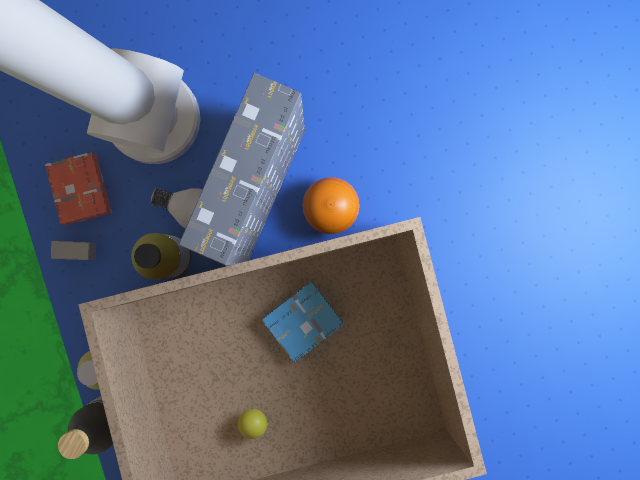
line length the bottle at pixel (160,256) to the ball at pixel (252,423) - 0.3 m
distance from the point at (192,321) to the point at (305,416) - 0.2 m
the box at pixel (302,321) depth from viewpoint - 1.2 m
